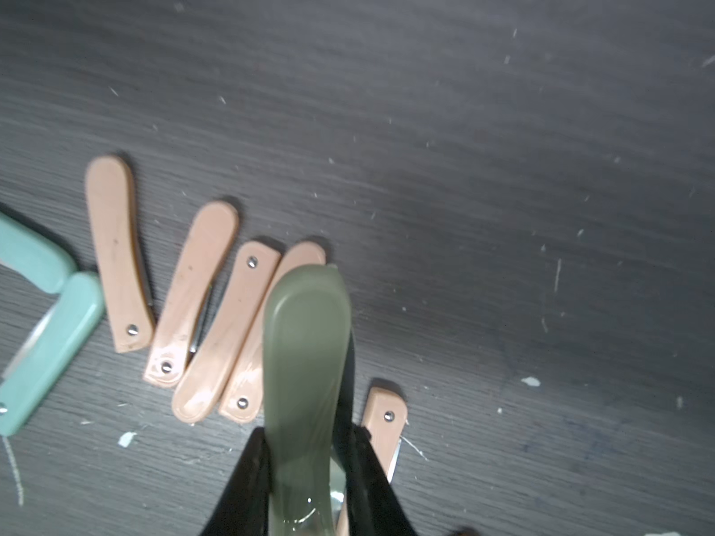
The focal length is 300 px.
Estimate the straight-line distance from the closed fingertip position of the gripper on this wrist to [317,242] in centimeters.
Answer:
9.4

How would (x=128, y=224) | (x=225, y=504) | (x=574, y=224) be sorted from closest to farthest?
(x=225, y=504), (x=128, y=224), (x=574, y=224)

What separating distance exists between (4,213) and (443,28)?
0.850 feet

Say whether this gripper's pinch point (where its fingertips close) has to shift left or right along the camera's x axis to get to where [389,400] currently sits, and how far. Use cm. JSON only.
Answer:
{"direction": "right", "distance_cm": 2.8}

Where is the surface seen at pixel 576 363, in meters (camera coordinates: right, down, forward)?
(0.115, 0.048, 0.178)

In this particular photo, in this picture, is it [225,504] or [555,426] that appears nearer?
[225,504]

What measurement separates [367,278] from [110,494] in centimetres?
18.6

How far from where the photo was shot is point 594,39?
0.577ft

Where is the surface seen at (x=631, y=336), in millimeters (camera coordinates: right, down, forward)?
(143, 34, 181)

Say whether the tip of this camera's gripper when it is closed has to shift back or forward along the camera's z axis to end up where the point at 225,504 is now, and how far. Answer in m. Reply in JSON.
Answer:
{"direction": "back", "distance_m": 0.034}

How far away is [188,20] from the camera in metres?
0.152

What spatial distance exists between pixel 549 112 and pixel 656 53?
60 millimetres

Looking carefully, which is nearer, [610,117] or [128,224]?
[128,224]

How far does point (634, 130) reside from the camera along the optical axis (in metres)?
0.179

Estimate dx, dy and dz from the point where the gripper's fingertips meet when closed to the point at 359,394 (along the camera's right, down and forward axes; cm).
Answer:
(1.2, 1.4, 7.2)

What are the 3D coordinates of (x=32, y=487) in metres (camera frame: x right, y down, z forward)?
(-0.187, 0.118, 0.147)

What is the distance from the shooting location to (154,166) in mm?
152

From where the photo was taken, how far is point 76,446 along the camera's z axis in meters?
0.150

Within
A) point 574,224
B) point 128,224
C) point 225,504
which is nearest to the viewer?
point 225,504

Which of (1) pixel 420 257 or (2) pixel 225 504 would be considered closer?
(2) pixel 225 504

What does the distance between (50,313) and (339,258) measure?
16.2 centimetres

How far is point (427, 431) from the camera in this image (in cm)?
17.0

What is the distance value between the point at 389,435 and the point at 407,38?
0.195 metres

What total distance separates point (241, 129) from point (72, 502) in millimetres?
220

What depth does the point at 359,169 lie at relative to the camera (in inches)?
6.44

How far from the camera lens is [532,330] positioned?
0.575ft

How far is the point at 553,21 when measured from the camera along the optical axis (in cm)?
17.3
